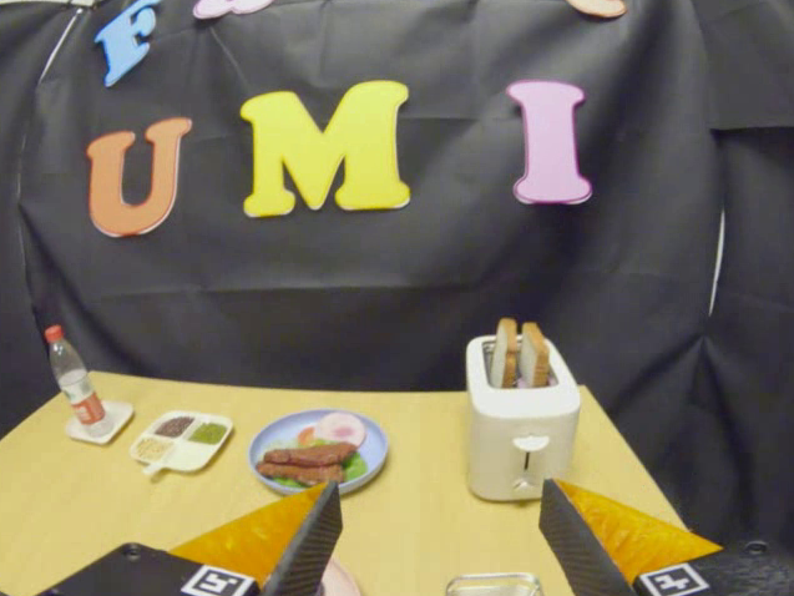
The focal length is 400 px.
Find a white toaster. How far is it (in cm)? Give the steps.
Position in the image: (525, 417)
Edge pixels: (471, 418), (577, 416)
Size in pixels = √((577 − 471)² + (418 − 416)²) = 106 px
Physical size ≈ 11.1 cm
Distance from the camera = focal length × physical size / size in pixels = 400 × 11.1 / 106 = 41.9 cm
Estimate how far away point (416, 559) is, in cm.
34.3
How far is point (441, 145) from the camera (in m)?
0.74
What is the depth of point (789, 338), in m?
0.56
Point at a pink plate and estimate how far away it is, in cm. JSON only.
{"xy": [337, 587], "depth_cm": 27.8}
